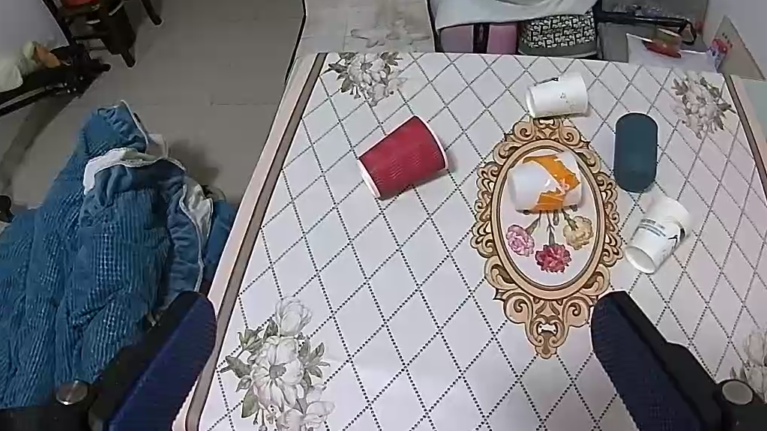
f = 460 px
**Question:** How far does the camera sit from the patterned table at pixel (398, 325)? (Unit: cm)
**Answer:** 55.4 centimeters

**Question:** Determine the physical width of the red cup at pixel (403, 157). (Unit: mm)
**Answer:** 117 millimeters

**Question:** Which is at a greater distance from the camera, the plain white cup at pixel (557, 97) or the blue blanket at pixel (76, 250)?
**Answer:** the blue blanket

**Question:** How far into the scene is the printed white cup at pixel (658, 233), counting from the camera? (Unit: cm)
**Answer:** 53.5 centimeters

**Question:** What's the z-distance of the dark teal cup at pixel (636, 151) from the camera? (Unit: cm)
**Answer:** 62.0 centimeters

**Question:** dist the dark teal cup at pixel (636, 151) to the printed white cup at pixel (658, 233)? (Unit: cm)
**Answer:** 13.9 centimeters

